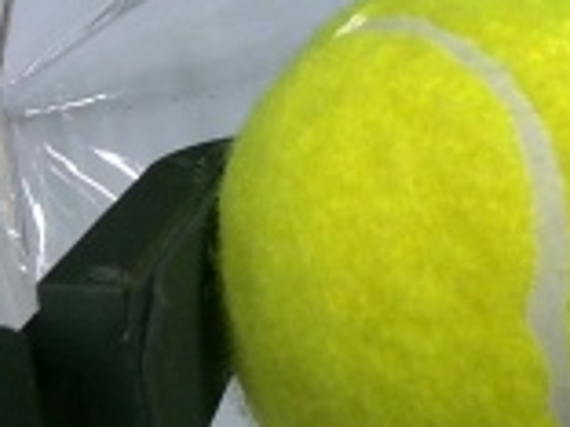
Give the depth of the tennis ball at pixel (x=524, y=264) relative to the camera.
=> 63 mm
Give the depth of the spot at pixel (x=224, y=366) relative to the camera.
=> 89 mm
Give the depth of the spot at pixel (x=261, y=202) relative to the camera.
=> 77 mm
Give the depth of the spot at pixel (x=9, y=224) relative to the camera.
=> 329 mm
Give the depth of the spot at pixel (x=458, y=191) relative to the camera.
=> 65 mm
